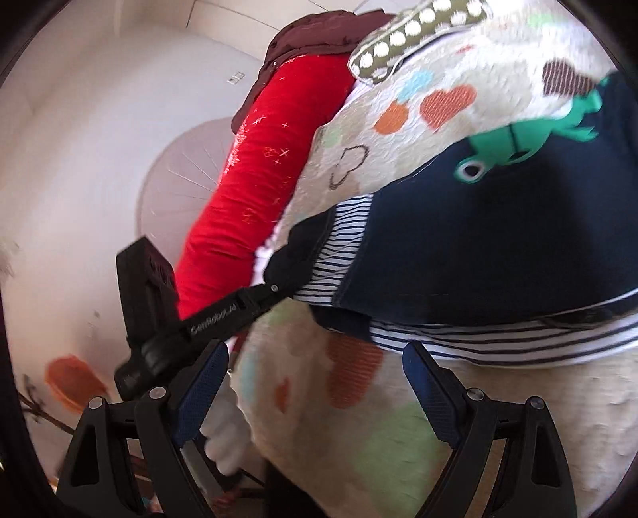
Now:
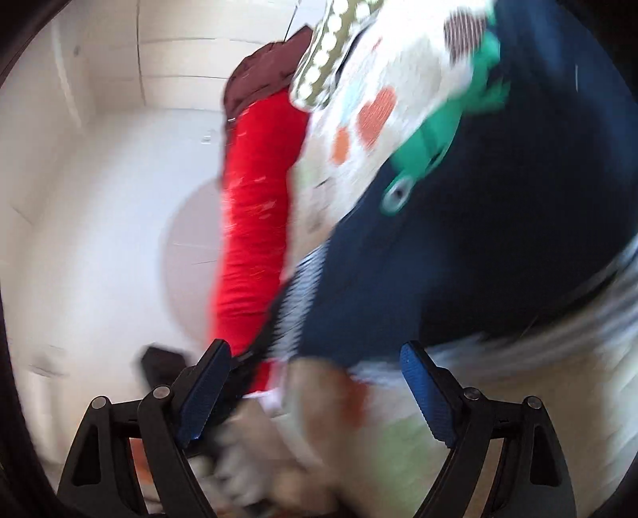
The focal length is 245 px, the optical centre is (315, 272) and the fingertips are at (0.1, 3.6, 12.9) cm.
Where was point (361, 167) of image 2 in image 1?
[414, 142]
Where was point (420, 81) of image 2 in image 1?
[508, 93]
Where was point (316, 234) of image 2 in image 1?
[336, 192]
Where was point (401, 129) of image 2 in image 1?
[476, 123]
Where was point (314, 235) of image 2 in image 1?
[333, 193]
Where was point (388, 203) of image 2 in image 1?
[461, 174]
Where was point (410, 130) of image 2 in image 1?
[488, 126]
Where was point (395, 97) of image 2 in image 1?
[475, 96]
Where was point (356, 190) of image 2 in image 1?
[404, 159]
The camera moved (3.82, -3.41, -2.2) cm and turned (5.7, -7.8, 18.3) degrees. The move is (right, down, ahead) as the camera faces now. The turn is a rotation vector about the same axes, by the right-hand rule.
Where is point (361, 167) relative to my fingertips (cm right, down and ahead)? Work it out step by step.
Match in image 1: (414, 142)
Lens distortion: too large to triangulate
Depth by eye ≈ 21.4 cm
Right of the camera ≈ 4.4 cm
Down from the camera ≈ -9.9 cm
Offset = (right, down, depth) − fingertips = (4.4, -9.9, 21.4) − (0.1, 3.6, 12.9) = (4.3, -13.5, 8.5) cm
Between the fingers? no
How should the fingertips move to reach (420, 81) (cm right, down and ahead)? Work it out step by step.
Match in image 1: (508, 93)
Lens distortion: too large to triangulate
Depth by eye ≈ 12.3 cm
Right of the camera ≈ 7.6 cm
Down from the camera ≈ -13.7 cm
Offset = (right, down, depth) − fingertips = (7.6, -13.7, 12.3) − (0.1, 3.6, 12.9) = (7.5, -17.3, -0.6) cm
Between the fingers? no
